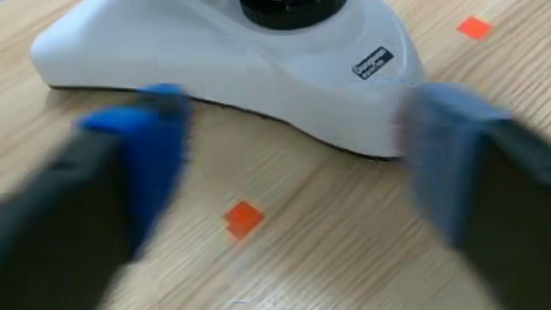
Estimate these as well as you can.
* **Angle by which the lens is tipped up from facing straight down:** 40 deg
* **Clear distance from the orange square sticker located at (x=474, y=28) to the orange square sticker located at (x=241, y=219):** 0.20 meters
